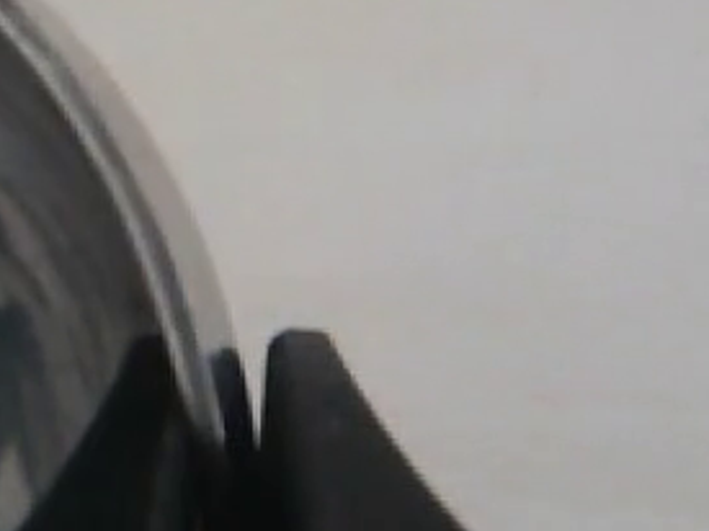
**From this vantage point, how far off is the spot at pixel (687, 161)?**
21.1 cm

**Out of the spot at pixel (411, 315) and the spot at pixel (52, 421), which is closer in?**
The spot at pixel (52, 421)

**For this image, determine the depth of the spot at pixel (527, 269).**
21.5 cm

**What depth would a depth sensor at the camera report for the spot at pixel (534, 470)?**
21.8 cm

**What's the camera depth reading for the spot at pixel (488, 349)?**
21.7 cm

